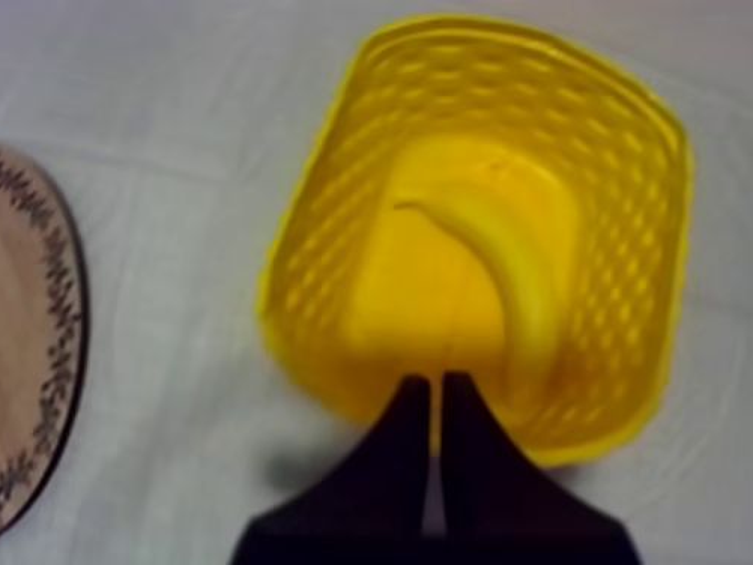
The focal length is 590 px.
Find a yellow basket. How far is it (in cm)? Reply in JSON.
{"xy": [645, 197], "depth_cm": 31.0}
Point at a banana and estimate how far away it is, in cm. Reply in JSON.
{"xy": [501, 262], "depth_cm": 35.4}
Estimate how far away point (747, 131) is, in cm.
42.0
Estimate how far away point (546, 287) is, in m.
0.352
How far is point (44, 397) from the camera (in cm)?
28.2
